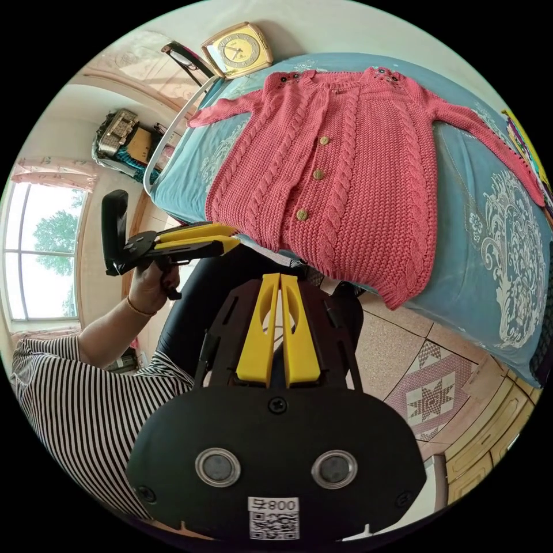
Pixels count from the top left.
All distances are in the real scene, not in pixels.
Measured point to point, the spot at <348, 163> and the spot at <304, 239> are 17 centimetres apart.
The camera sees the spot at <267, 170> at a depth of 30 centimetres.
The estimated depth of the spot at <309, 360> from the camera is 6 centimetres.
